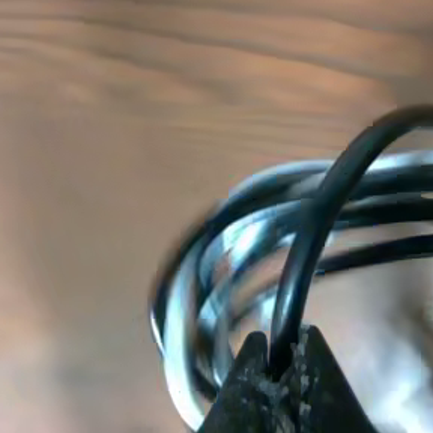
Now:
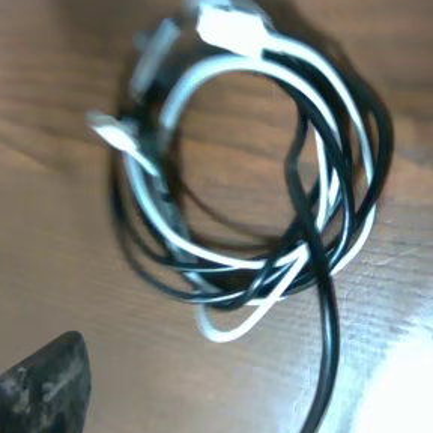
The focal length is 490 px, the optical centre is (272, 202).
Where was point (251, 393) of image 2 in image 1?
hidden
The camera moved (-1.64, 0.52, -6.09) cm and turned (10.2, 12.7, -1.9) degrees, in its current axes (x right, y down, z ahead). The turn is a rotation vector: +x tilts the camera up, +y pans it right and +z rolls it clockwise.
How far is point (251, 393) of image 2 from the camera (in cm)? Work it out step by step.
Same point in image 1: hidden, so can't triangulate
Depth ≈ 22.8 cm
